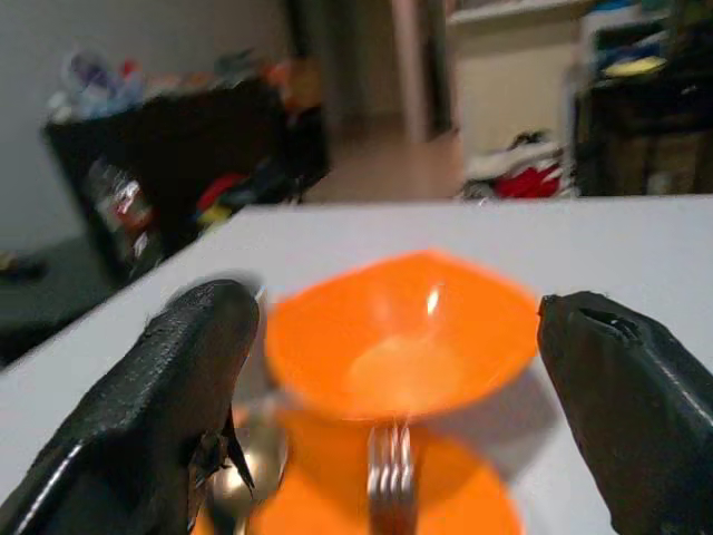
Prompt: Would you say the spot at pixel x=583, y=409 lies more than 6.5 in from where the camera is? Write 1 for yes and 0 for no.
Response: 0

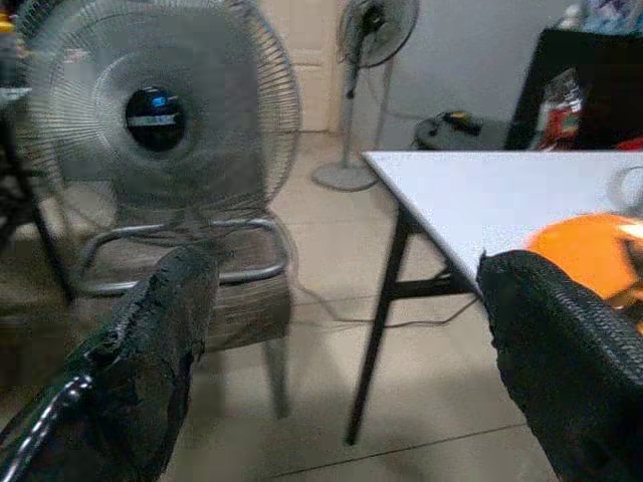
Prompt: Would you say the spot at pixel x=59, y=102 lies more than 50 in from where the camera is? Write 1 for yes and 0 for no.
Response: 0

